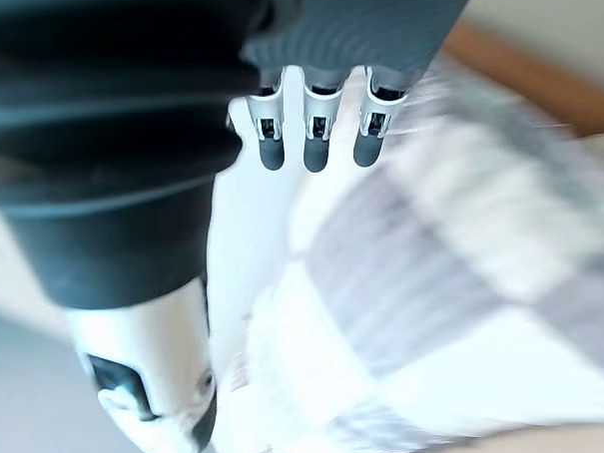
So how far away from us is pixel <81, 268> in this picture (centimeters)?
6.0
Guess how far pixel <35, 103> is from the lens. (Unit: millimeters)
42
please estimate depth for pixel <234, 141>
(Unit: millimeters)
62
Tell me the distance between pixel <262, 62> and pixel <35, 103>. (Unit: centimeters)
4.4
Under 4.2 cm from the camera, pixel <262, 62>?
no
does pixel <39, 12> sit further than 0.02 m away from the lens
yes
